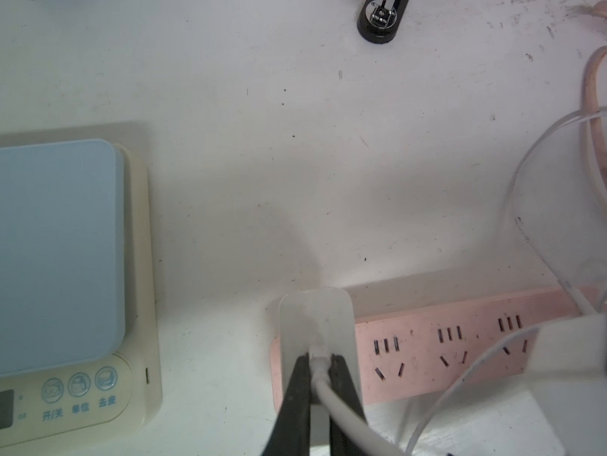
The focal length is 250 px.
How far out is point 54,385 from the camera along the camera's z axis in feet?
0.53

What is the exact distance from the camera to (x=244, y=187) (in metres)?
0.20

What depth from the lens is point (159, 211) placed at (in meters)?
0.20

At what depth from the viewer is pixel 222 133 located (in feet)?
0.69

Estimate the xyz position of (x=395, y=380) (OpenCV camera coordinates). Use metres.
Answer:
(0.057, 0.087, 0.154)

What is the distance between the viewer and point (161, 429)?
17.6 cm

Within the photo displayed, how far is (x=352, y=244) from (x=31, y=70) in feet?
0.94

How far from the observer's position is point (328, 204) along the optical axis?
0.20 metres

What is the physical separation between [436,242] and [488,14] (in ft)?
0.74

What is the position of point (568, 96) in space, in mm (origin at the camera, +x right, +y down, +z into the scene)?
(249, -115, 220)

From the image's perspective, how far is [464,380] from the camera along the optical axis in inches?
6.04

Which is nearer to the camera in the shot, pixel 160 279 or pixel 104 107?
pixel 160 279

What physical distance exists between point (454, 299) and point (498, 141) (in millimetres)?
137

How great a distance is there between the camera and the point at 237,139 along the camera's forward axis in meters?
0.21

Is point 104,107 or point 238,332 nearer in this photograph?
point 238,332

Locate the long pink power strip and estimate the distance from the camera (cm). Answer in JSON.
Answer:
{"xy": [454, 356], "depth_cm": 15.6}

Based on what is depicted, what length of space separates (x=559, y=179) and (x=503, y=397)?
175 millimetres

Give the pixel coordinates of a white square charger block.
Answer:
(315, 320)
